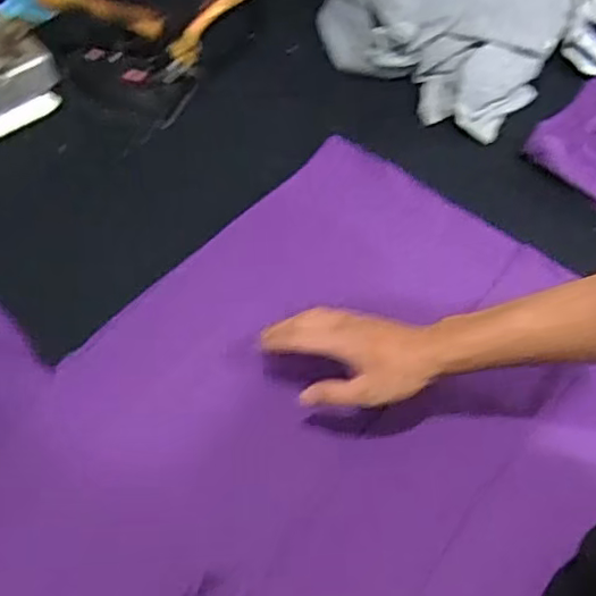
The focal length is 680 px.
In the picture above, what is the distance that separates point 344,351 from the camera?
1.922 feet

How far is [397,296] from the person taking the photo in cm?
75.7

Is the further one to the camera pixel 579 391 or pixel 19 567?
pixel 579 391

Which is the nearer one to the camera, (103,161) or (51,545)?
(51,545)

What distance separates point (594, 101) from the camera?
923 mm

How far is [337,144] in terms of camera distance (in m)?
0.864

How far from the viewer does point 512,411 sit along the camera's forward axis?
67.6 centimetres

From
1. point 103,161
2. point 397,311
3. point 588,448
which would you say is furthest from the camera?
point 103,161

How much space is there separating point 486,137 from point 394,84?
0.151m

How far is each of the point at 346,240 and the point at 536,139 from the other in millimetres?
291

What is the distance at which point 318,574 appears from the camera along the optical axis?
580mm

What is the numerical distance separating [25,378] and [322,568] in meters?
0.342

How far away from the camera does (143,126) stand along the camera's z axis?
947 millimetres

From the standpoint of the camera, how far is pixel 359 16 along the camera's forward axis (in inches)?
38.59

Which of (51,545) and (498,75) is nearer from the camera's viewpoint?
(51,545)

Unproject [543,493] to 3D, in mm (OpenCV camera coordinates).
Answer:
(225, 180, 608)

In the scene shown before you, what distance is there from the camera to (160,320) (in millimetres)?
718

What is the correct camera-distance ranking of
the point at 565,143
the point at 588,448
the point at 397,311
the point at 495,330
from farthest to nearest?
the point at 565,143 > the point at 397,311 > the point at 588,448 > the point at 495,330

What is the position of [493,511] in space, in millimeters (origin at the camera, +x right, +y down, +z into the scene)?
(178, 195, 602)

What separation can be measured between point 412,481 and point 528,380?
0.170m

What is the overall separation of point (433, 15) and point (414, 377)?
22.01 inches

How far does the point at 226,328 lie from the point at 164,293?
0.258 ft

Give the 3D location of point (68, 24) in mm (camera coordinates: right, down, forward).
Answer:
(-305, -363, 953)
